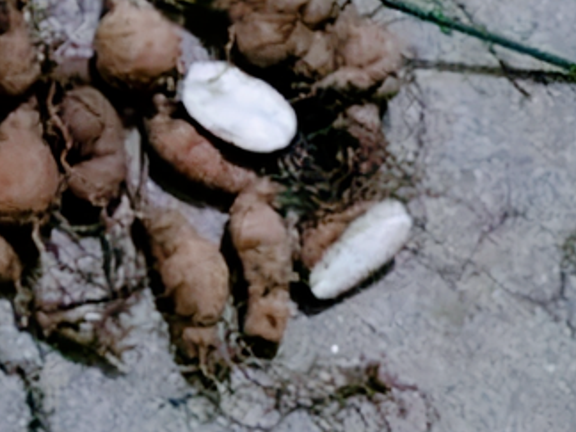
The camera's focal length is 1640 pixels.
- Compared to 49 millimetres, is the white tuber located at x=237, y=107 wider? (yes/no)
- no
- What's the end-to-end length of the white tuber located at x=237, y=107? Roughly is fine. Spell it out.
- forty-nine millimetres
- How long is the brown tuber located at x=264, y=260, measured along its longest visible side? Roughly is fine. Spell it out.
- sixty-one millimetres
- The brown tuber located at x=264, y=260 is how far from the white tuber located at x=237, y=107? Roughly is fine. Spell it out.
- sixty millimetres
